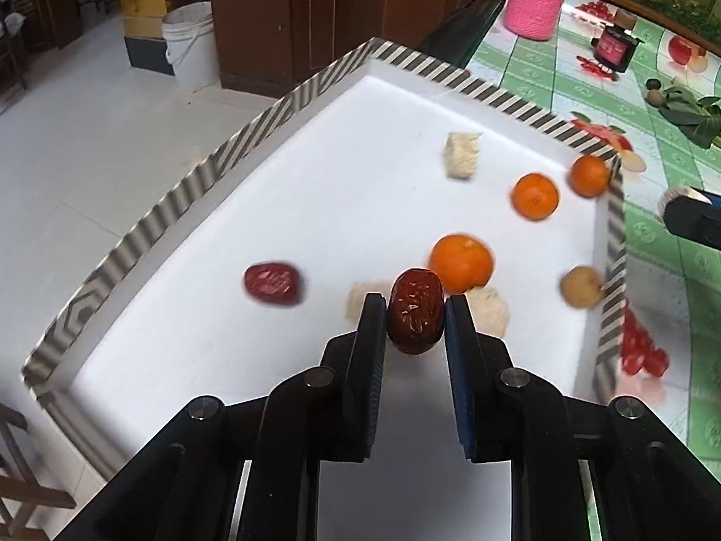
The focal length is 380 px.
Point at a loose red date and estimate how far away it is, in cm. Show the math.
Pixel: (272, 283)
Opposite edges: (273, 261), (273, 306)
Size in pixels = 306 - 261 = 45 px
Real size ≈ 2.0 cm
Depth = focal length · real size / size in pixels = 380 · 2.0 / 45 = 16.9 cm
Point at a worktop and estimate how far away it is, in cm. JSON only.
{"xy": [720, 326], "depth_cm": 21.4}
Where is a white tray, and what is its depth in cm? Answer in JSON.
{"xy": [320, 209], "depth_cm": 21.3}
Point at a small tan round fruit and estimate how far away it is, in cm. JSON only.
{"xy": [581, 286], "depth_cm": 19.6}
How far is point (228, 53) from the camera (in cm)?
142.9
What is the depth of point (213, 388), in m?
0.138
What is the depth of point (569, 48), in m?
0.500
